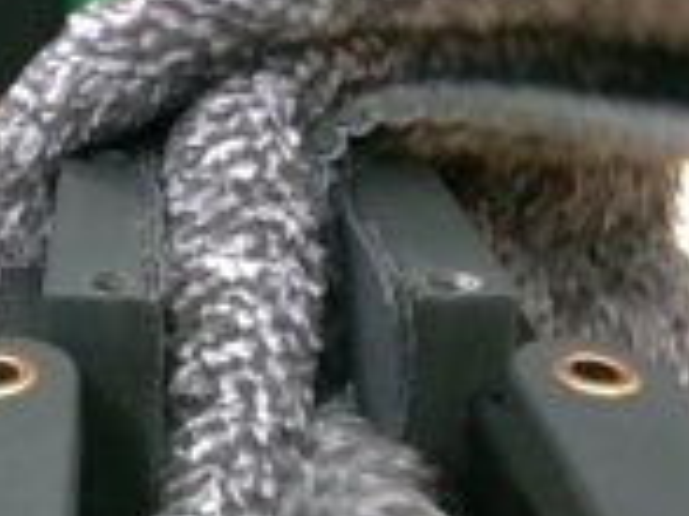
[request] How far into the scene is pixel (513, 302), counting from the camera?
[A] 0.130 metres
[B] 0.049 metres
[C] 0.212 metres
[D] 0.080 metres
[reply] [D] 0.080 metres
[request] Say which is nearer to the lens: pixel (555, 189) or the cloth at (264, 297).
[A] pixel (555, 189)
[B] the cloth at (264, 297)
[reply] [B] the cloth at (264, 297)
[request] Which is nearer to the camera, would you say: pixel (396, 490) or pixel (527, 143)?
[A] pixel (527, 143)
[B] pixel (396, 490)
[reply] [B] pixel (396, 490)
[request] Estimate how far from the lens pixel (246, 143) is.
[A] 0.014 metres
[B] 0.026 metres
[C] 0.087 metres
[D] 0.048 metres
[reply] [C] 0.087 metres
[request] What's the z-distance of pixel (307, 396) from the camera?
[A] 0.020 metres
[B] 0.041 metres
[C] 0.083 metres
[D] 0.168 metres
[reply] [C] 0.083 metres
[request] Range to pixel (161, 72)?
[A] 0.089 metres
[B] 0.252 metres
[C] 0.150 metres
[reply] [A] 0.089 metres
